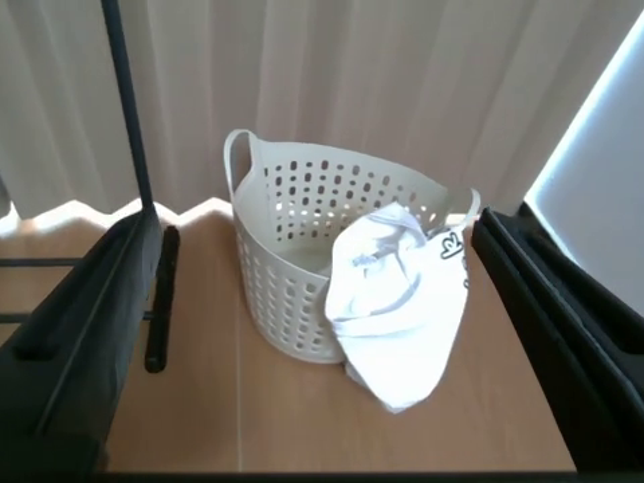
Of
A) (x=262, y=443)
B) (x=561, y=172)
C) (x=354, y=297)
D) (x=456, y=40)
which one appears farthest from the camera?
(x=561, y=172)

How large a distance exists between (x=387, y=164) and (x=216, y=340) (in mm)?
535

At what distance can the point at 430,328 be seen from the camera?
700mm

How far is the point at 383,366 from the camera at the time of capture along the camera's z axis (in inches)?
27.94

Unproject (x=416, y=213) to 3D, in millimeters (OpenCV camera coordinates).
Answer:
(200, -58, 954)

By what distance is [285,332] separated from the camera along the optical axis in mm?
867

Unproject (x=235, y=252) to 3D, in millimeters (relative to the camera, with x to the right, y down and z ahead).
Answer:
(-230, 31, 1154)

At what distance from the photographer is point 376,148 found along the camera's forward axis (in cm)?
116.1

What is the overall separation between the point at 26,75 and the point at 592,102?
4.257ft

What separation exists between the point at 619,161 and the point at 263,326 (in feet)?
2.85

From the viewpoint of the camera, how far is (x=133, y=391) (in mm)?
838

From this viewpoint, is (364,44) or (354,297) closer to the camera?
(354,297)

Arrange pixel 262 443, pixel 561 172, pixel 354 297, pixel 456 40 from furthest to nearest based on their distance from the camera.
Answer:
pixel 561 172 > pixel 456 40 > pixel 262 443 > pixel 354 297

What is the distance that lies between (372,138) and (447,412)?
26.12 inches

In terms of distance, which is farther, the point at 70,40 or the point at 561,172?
the point at 561,172

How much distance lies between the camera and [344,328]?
68.0cm

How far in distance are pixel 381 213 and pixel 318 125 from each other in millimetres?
424

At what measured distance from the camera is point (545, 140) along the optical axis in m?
1.19

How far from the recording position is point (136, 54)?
2.879 feet

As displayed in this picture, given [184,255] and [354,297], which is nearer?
[354,297]

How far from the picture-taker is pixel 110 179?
1083 millimetres

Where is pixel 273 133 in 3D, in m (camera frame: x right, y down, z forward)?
(-0.121, -0.266, 1.079)

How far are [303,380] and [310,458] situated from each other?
156mm
